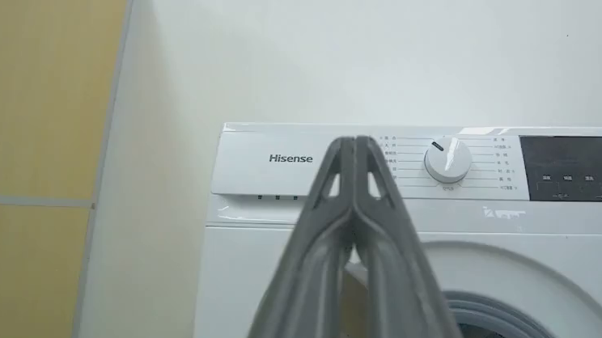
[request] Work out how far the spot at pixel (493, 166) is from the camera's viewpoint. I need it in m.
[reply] 0.470
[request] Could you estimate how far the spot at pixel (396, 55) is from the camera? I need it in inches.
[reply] 38.3
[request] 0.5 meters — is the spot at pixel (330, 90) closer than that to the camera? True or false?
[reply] false
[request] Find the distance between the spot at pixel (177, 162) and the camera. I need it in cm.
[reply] 108.6
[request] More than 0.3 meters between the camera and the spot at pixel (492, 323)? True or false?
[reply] true
